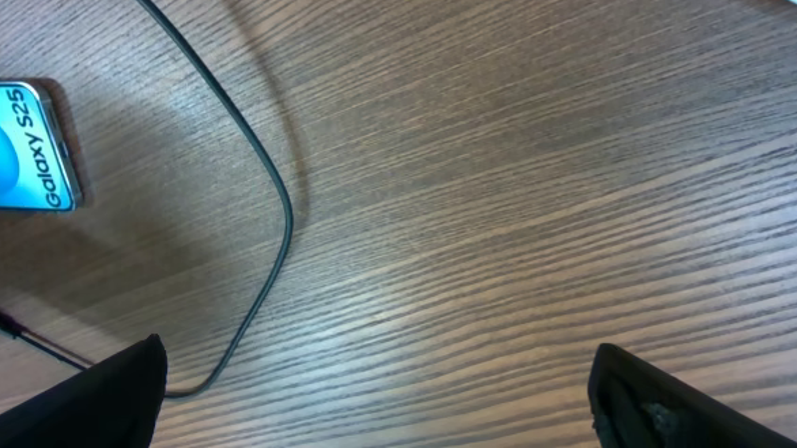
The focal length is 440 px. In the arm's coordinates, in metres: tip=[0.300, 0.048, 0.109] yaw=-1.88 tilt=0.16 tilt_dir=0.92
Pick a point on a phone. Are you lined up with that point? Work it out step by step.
Phone: at (8, 161)
Where the gripper would land: (417, 183)
Gap right in the image ≈ -0.219 m
Gap up in the image ≈ 0.001 m
Image right, in the arm's axes = (cos(yaw), sin(yaw)) = (cos(-1.88), sin(-1.88)) = (-0.304, -0.953)
Image up, in the arm's axes = (-sin(yaw), cos(yaw)) = (0.953, -0.304)
Move = gap right × image right + gap up × image up = -0.219 × (-0.304, -0.953) + 0.001 × (0.953, -0.304) = (0.068, 0.208) m
Target = tip + move = (0.300, 0.048) + (0.068, 0.208) = (0.368, 0.256) m
Length of the move = √(0.068² + 0.208²) = 0.219 m
Lined up (within 0.02 m)? 0.219 ≥ 0.02, so no
